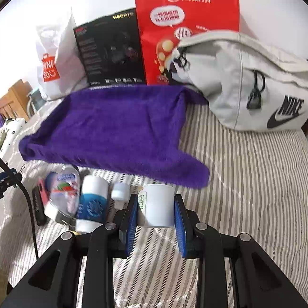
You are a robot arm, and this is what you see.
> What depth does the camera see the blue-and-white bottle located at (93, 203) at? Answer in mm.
155
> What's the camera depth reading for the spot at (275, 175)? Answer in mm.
180
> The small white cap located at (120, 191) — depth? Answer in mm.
187
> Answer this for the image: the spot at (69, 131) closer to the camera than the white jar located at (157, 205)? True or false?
False.
